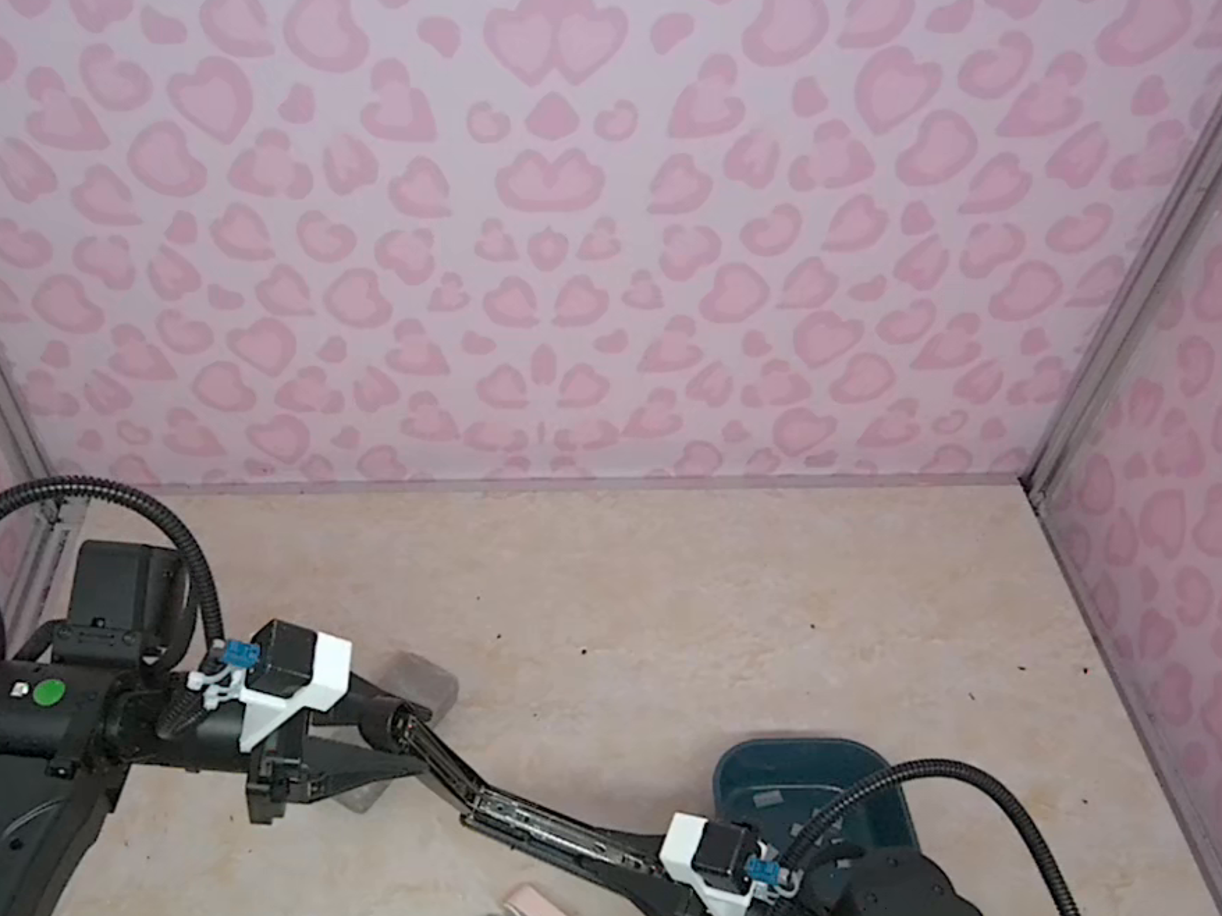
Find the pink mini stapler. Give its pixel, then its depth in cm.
(535, 909), 87.7 cm
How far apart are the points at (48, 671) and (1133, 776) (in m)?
0.969
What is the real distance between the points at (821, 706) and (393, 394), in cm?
56.8
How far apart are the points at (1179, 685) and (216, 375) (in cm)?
105.4
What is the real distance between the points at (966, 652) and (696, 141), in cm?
58.1
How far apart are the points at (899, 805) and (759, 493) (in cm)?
44.9
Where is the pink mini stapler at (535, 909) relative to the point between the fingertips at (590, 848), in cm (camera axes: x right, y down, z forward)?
-3.0, 9.8, 17.7
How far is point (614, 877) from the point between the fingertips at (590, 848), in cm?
2.4
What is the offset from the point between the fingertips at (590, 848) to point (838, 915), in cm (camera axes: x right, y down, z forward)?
13.3, 1.2, -10.0
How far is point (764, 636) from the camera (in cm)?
109.7
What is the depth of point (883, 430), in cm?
121.7
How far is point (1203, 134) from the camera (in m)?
0.945
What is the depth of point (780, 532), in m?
1.201
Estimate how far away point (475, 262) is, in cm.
105.2
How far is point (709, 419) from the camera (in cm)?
120.7
